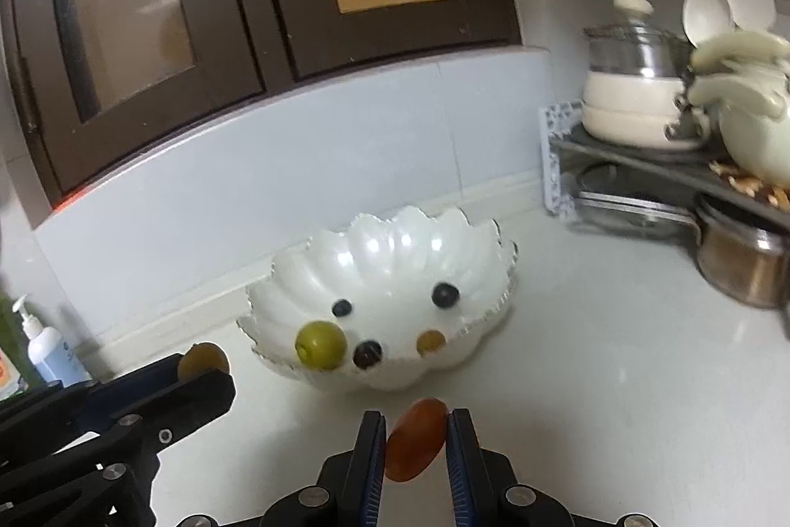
**If you read the image row by row starting at the bottom edge, which of the small red oval fruit at x=414, y=442 or the blueberry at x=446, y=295 comes up first?
A. the small red oval fruit B. the blueberry**
A. the small red oval fruit

**If you ran a tape measure from the lens to each object, which of the small red oval fruit at x=414, y=442 or the blueberry would give the smaller reading?
A. the blueberry B. the small red oval fruit**
B. the small red oval fruit

**Which would a lidar pulse from the camera bounce back from sooner: the small red oval fruit at x=414, y=442 or the blueberry?
A. the blueberry B. the small red oval fruit**
B. the small red oval fruit

